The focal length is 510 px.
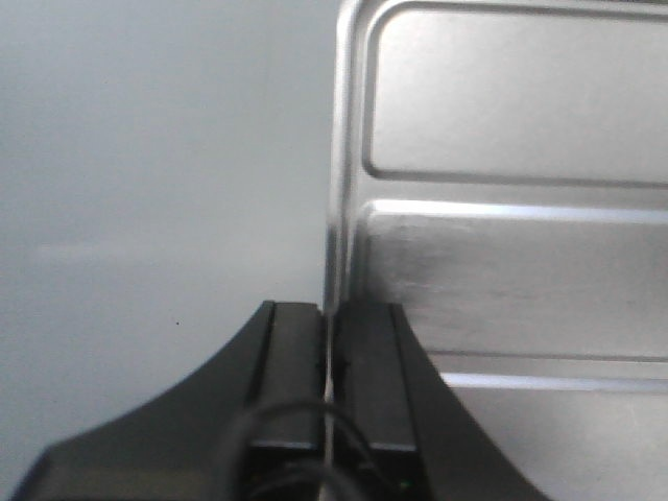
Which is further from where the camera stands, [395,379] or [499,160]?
[499,160]

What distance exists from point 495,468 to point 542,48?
0.309 feet

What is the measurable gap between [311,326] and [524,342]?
0.063 metres

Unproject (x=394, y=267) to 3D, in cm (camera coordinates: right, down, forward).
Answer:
(1.7, 1.0, 12.4)

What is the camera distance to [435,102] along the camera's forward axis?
122 mm

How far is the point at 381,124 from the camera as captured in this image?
0.407 feet

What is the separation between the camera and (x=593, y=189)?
0.409 feet

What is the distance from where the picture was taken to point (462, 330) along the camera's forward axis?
133 millimetres

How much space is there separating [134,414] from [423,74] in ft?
0.309

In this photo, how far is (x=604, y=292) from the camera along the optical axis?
12.9cm

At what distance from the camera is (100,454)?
0.060 meters

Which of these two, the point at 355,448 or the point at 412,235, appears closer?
the point at 355,448

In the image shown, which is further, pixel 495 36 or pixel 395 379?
pixel 495 36

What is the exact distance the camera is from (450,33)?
11.9cm

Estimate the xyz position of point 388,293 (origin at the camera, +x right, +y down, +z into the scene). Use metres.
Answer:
(0.016, 0.016, 0.126)

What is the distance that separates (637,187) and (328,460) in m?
0.098

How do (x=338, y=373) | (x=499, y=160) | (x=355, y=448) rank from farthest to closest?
(x=499, y=160) > (x=338, y=373) > (x=355, y=448)

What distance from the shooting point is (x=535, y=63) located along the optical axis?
0.120m

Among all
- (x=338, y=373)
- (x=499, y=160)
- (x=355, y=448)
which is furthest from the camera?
(x=499, y=160)

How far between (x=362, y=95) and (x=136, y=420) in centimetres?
8.5

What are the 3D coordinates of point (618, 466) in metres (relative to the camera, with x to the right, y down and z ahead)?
(0.081, 0.065, 0.141)

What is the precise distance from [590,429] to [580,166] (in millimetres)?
71

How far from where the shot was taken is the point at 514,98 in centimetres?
12.2
